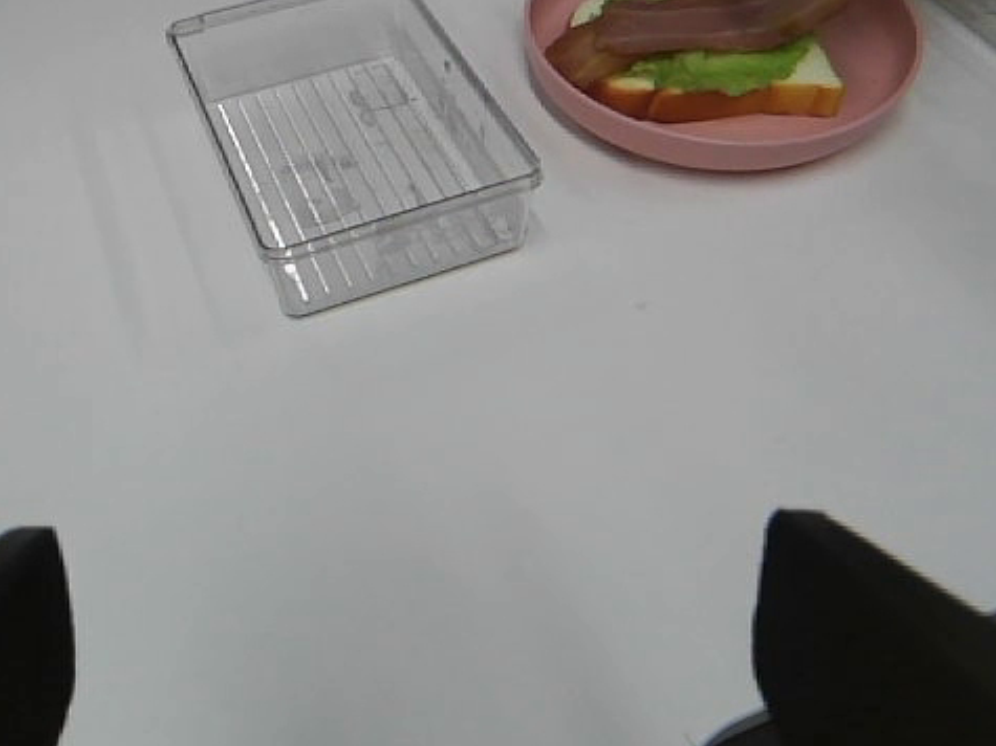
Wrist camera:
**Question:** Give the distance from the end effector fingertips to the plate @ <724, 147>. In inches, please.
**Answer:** about 17.0 in

